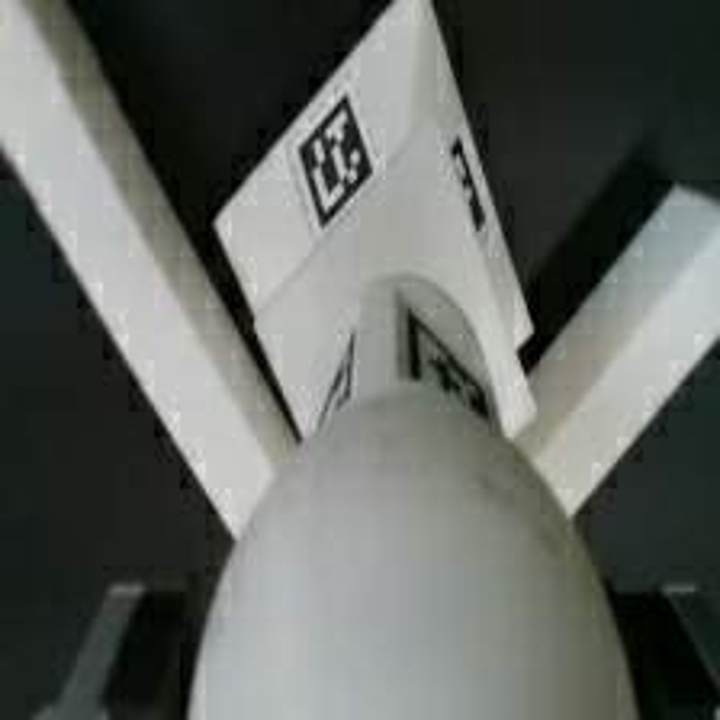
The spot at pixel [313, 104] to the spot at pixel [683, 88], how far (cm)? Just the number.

13.7

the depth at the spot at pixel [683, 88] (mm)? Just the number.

188

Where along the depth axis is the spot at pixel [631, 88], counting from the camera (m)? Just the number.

0.187

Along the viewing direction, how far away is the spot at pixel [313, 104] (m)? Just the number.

0.168

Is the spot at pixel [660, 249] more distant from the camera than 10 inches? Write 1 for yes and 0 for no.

0

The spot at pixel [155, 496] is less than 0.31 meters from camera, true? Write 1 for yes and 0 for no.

1

